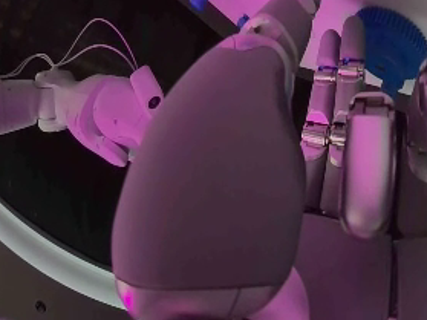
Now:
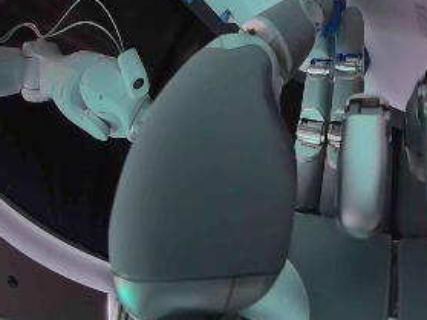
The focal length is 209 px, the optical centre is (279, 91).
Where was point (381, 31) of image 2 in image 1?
out of view
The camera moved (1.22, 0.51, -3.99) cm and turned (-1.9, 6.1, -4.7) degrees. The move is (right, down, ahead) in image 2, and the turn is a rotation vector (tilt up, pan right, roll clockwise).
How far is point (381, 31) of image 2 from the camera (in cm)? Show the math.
In image 1: out of view, so can't triangulate
Depth: about 13.1 cm
